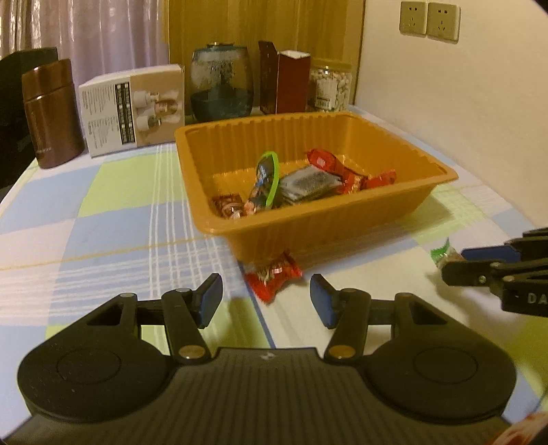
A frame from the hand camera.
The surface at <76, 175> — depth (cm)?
Approximately 32.2 cm.
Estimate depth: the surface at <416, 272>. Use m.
Roughly 0.202 m from the viewpoint.
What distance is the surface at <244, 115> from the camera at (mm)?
The depth is 466 mm.
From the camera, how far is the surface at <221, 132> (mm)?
307 mm or so.
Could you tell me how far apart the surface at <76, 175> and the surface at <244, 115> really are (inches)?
Estimated: 12.7 in.
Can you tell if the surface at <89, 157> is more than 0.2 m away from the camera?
yes
